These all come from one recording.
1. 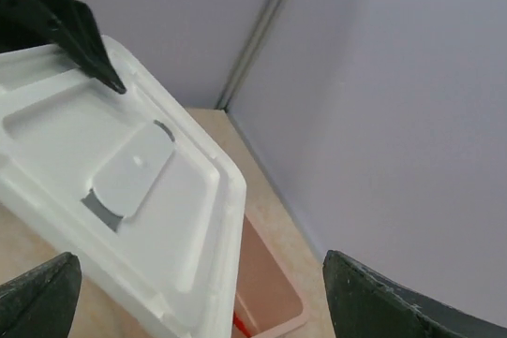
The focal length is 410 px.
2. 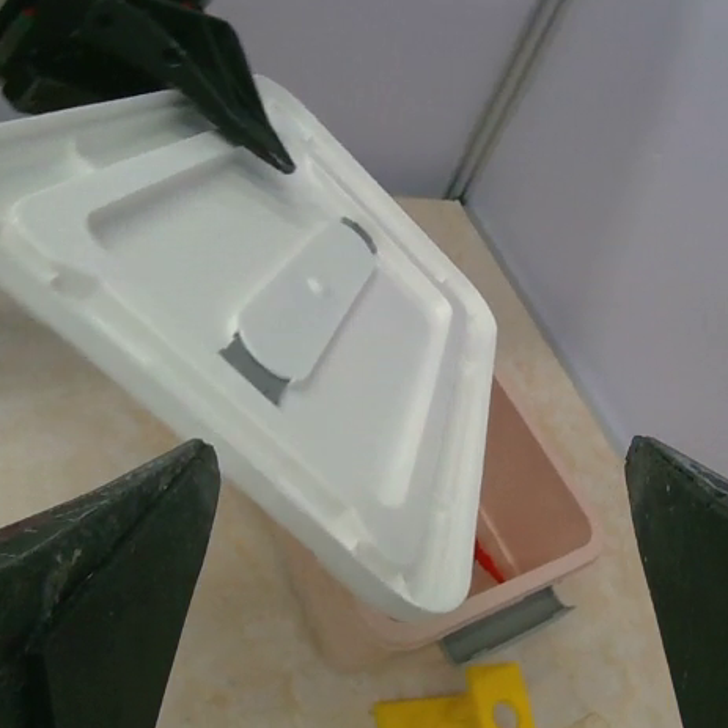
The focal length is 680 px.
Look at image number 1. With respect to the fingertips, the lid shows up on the left side of the frame.
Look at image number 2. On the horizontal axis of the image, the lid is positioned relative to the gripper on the left.
